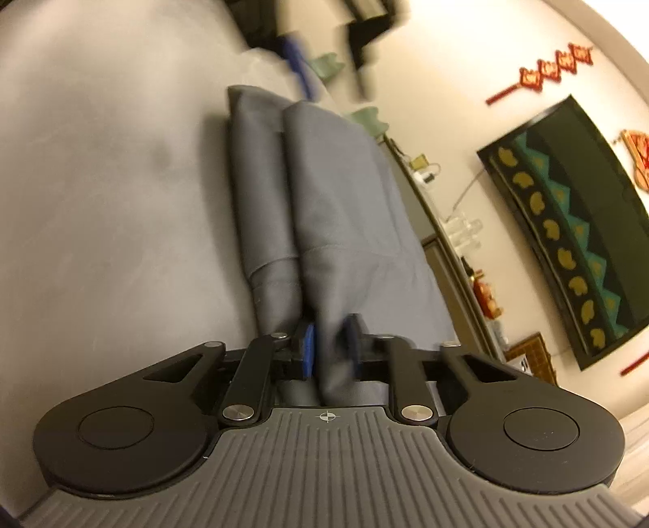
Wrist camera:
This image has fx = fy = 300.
Prompt: Distance from camera to the dark wall hanging @ <568, 227> minus distance to the surface at <212, 108>: what is it in feet?
Response: 3.2 ft.

Prompt: How far is the surface at <399, 64> from me, looking through this camera in feet?
Response: 6.2 ft.

Prompt: is the surface at <514, 33> nearer to camera compared to the surface at <585, 279>
True or false?
Response: False.

Prompt: How far is the surface at <585, 279> from the surface at <540, 158> in feet?
Response: 2.3 ft.

